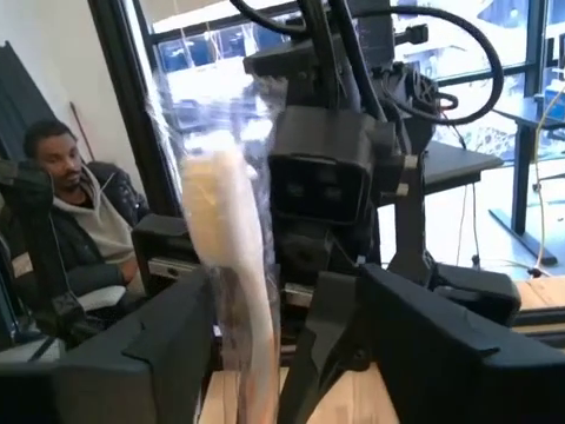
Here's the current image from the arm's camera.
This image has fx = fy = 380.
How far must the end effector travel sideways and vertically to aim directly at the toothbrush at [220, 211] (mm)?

left: 19 mm, then up: 23 mm

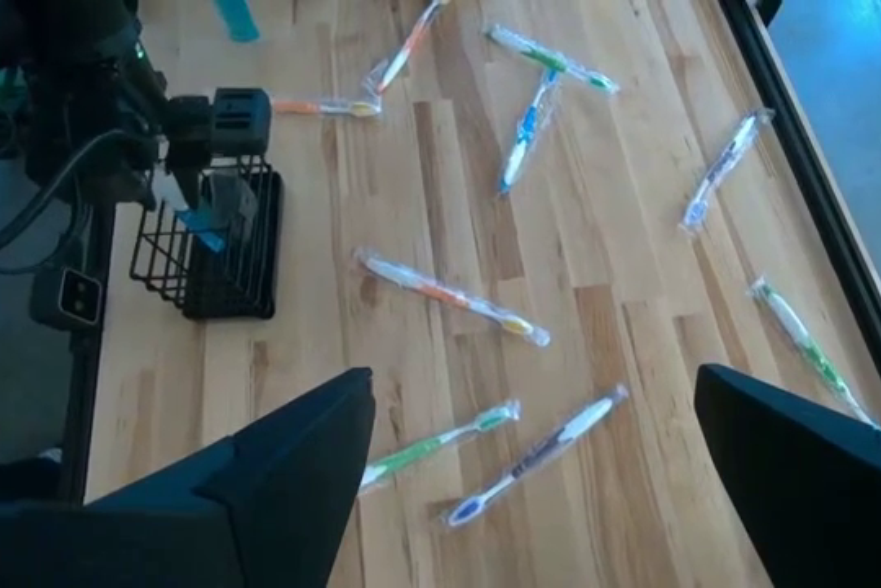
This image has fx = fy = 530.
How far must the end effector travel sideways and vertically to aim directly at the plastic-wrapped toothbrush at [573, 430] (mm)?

right: 58 mm, then down: 222 mm

